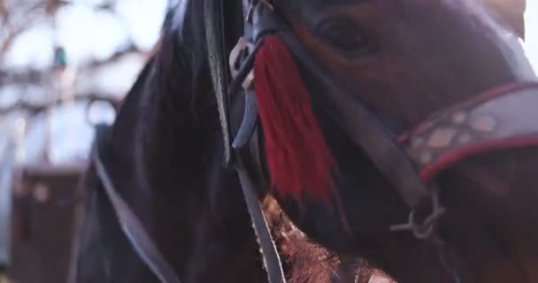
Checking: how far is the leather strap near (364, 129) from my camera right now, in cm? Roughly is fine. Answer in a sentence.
From the viewpoint of this photo, the leather strap near (364, 129) is 93 centimeters away.

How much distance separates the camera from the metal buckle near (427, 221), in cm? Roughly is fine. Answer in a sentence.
Along the camera's viewing axis, the metal buckle near (427, 221) is 89 centimeters out.

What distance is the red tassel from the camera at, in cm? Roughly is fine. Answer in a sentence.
The depth of the red tassel is 98 centimeters.

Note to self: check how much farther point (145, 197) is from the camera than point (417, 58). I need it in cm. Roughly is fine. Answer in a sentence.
How much farther point (145, 197) is than point (417, 58) from the camera: 37 centimeters.

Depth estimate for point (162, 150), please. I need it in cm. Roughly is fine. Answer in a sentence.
Point (162, 150) appears at a camera distance of 123 centimeters.

